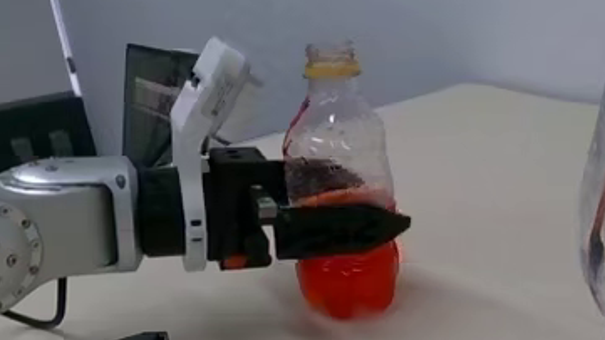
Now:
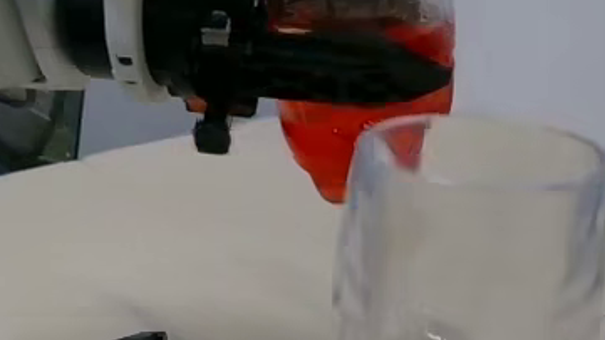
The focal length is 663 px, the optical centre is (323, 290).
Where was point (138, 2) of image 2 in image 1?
moved
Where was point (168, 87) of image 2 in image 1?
moved
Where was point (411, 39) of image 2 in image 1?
moved
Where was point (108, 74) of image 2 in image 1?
moved
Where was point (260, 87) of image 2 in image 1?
moved
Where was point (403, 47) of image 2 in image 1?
moved
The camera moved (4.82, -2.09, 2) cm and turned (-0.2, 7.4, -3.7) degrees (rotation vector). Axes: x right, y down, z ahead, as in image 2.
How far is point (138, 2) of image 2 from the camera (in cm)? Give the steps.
In image 1: it moved, so can't triangulate
Depth by eye ≈ 24.2 cm
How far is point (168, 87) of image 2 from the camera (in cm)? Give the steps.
In image 1: it moved, so can't triangulate
Depth by eye ≈ 26.6 cm
